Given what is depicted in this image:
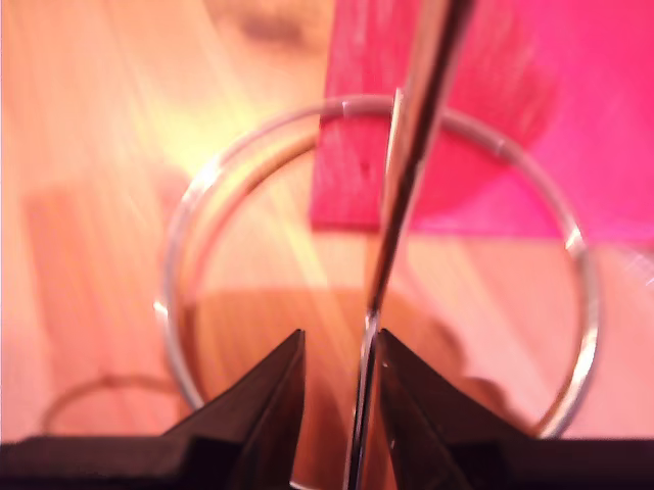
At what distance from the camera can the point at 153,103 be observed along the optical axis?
192 mm

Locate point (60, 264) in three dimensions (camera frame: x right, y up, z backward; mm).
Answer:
(-97, -6, -164)

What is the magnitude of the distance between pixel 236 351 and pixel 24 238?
0.092 meters

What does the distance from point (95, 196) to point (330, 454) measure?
0.413 feet

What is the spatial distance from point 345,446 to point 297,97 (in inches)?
5.21

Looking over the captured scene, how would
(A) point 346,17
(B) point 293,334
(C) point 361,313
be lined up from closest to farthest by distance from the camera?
(B) point 293,334 < (C) point 361,313 < (A) point 346,17

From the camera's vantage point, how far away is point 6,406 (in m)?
0.145

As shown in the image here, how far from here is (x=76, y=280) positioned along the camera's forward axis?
6.36 inches

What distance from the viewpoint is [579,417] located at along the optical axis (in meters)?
0.135

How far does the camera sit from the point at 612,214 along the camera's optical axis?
156mm

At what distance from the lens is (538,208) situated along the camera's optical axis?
160 mm

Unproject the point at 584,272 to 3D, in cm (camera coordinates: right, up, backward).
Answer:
(8.1, -0.8, -15.1)

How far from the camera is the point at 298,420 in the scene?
0.118 meters

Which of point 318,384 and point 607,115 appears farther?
point 607,115

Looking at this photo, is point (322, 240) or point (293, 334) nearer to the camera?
point (293, 334)

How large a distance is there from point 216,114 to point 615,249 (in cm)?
15.5

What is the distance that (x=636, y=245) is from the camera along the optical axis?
152 mm

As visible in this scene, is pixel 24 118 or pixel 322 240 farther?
pixel 24 118

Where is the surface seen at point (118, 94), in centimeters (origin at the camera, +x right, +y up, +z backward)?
(-9.1, 6.5, -19.5)

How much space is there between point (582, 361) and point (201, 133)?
0.516 ft

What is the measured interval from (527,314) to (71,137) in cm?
18.5

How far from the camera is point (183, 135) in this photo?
0.185 m

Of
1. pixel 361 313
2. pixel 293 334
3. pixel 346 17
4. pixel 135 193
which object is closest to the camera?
pixel 293 334
